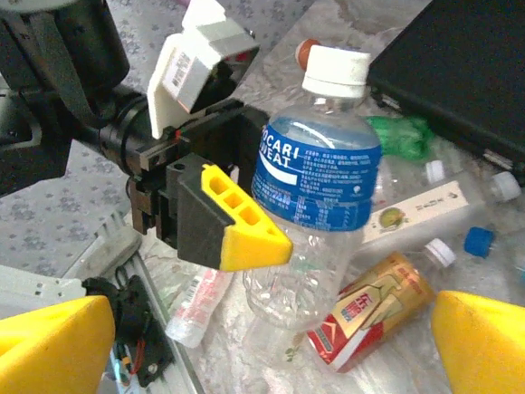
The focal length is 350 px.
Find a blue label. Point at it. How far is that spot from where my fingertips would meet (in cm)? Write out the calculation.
Where the fingertips would meet: at (273, 310), depth ≈ 9.3 cm
Blue label: at (319, 187), depth ≈ 17.2 cm
Ahead = object depth - fingertip depth = 17.2 - 9.3 = 7.9 cm
Right of the fingertips ≈ 2.3 cm
Down from the fingertips ≈ -3.0 cm
Distance = √(ahead² + right² + down²) = √(7.9² + 2.3² + (-3.0)²) = 8.8 cm
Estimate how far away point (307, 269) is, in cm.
19.4
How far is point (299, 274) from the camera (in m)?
0.196
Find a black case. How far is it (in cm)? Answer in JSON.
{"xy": [472, 67], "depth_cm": 44.1}
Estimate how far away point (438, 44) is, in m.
0.485
